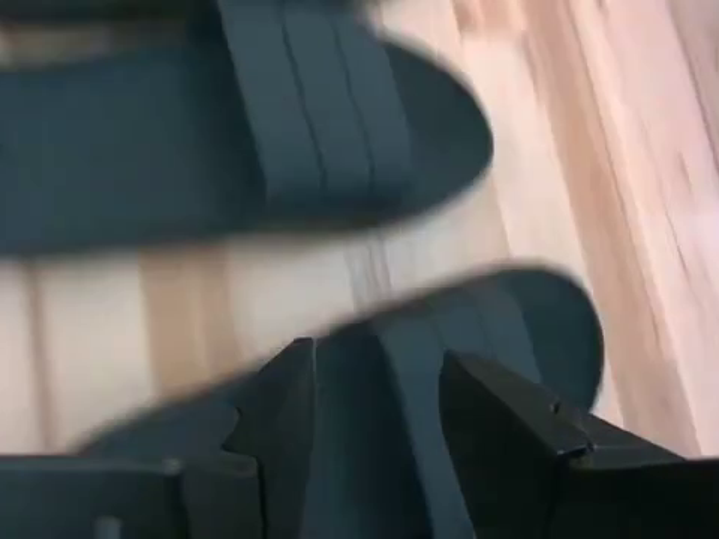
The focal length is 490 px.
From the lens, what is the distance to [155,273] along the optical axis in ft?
0.66

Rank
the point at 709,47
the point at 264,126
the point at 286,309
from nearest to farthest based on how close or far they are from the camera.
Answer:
the point at 264,126 < the point at 286,309 < the point at 709,47

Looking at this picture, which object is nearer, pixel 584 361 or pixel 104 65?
pixel 104 65

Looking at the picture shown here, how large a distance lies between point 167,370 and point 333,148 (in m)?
0.11

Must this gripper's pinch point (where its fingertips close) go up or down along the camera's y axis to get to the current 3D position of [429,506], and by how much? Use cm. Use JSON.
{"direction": "down", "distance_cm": 5.7}

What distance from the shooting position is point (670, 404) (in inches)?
10.52

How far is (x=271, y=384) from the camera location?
79 mm

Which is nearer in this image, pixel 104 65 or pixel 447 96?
pixel 104 65

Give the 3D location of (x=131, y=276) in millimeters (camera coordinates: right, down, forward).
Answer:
(-96, 3, 199)

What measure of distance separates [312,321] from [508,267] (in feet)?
0.34

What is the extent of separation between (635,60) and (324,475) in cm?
30.0

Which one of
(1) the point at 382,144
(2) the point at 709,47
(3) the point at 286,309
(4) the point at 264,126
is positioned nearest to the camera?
(4) the point at 264,126

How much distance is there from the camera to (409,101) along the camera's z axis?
0.735 ft

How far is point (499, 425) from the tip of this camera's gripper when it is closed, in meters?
0.04

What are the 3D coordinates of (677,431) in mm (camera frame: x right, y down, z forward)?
(169, 86, 266)

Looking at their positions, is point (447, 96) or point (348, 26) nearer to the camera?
point (348, 26)

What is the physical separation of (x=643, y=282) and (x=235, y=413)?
27.2 centimetres

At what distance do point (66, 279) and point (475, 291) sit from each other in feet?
0.54

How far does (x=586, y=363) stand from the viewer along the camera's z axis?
0.735 ft

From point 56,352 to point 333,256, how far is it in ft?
0.40

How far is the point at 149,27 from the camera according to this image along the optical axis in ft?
0.66

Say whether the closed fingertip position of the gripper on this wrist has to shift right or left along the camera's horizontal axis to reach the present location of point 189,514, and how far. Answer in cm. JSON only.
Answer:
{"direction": "left", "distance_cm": 1.7}

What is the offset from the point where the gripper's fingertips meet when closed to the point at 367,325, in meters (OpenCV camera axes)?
(-0.001, 0.000, 0.060)

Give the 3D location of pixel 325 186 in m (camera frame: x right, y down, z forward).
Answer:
(-0.012, -0.029, 0.169)

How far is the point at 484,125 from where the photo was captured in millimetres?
232

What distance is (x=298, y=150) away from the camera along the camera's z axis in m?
0.16

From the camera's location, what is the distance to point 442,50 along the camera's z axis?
10.40 inches
